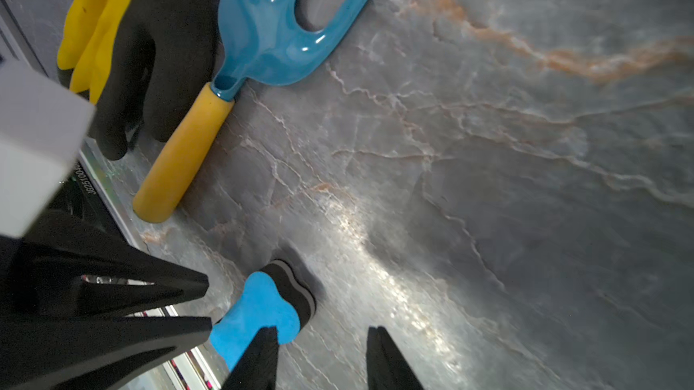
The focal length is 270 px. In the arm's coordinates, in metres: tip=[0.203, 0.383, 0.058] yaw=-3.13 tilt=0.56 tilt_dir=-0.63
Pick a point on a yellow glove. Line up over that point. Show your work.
Yellow glove: at (108, 25)
Going straight down, the gripper lands at: (362, 285)
Offset right in the picture ≈ -0.152 m
Offset up in the picture ≈ 0.133 m
Picture right, in the arm's axes = (cos(yaw), sin(yaw)) = (cos(-3.13), sin(-3.13)) = (-1.000, -0.012)
Picture up, in the arm's axes = (-sin(yaw), cos(yaw)) = (0.012, -1.000)
Move = offset right · picture right + offset up · picture up = -0.152 · (-1.000, -0.012) + 0.133 · (0.012, -1.000) = (0.154, -0.131) m
Goal = tip + move = (0.203, 0.383) + (0.154, -0.131) = (0.357, 0.252) m
Distance to move = √(0.154² + (-0.131)²) = 0.202 m
Already lined up (within 0.02 m)? 0.202 ≥ 0.02, so no
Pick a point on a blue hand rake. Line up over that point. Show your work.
Blue hand rake: at (265, 42)
Going straight down, the gripper lands at: (362, 285)
Offset right in the picture ≈ -0.051 m
Offset up in the picture ≈ 0.115 m
Picture right, in the arm's axes = (cos(yaw), sin(yaw)) = (cos(-3.13), sin(-3.13)) = (-1.000, -0.012)
Picture up, in the arm's axes = (-sin(yaw), cos(yaw)) = (0.012, -1.000)
Move = offset right · picture right + offset up · picture up = -0.051 · (-1.000, -0.012) + 0.115 · (0.012, -1.000) = (0.052, -0.114) m
Goal = tip + move = (0.203, 0.383) + (0.052, -0.114) = (0.255, 0.269) m
Distance to move = √(0.052² + (-0.114)²) = 0.125 m
Already lined up (within 0.02 m)? 0.125 ≥ 0.02, so no
